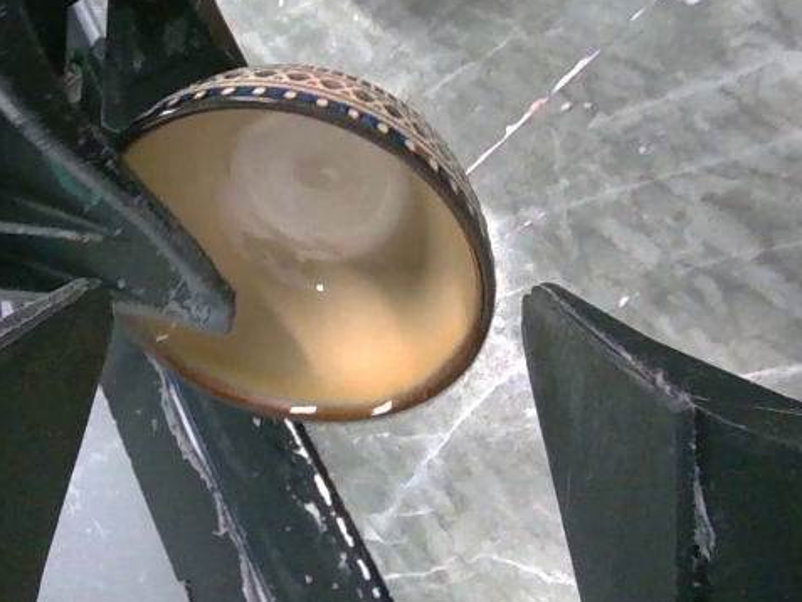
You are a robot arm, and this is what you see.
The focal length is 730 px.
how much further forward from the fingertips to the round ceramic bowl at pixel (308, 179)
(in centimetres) about 5.1 centimetres
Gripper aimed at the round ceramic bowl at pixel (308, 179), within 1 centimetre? no
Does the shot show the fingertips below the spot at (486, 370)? no
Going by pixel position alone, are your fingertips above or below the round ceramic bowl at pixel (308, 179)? below
